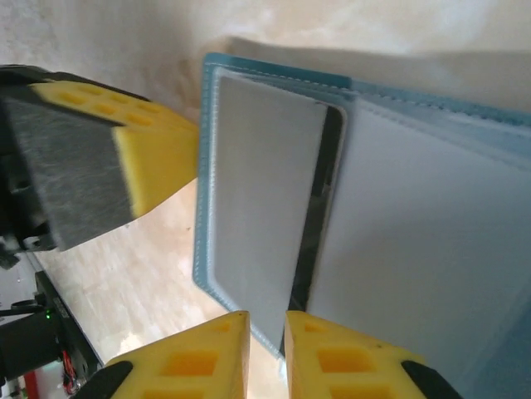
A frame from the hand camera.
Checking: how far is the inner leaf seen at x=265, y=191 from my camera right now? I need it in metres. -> 0.120
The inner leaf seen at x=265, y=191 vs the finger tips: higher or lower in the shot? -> higher
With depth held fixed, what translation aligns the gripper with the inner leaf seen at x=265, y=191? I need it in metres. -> left 0.000, then up 0.024
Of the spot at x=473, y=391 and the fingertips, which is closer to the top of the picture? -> the fingertips
